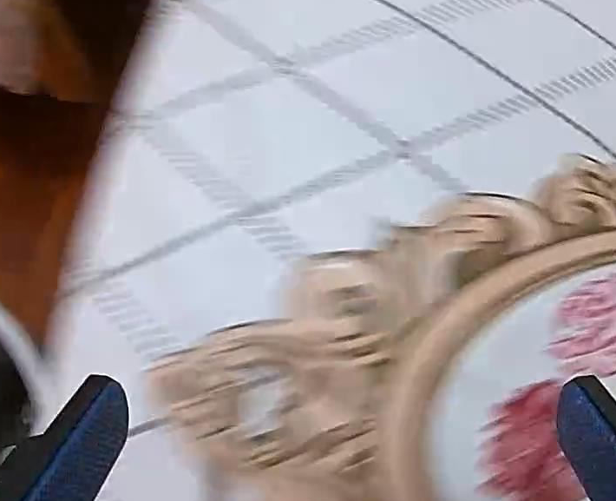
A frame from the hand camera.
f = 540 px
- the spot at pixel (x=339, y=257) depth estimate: 184 mm
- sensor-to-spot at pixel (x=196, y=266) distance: 187 mm
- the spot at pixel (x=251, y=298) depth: 182 mm
